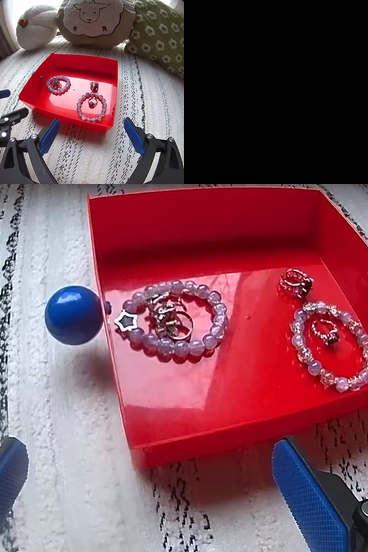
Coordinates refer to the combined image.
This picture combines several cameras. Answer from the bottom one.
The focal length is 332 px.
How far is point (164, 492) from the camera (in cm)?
16.7
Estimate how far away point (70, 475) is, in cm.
17.1
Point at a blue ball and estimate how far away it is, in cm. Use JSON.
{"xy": [72, 314], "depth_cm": 17.4}
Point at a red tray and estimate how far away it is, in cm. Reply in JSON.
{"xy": [201, 213], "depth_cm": 23.8}
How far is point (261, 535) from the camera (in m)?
0.15
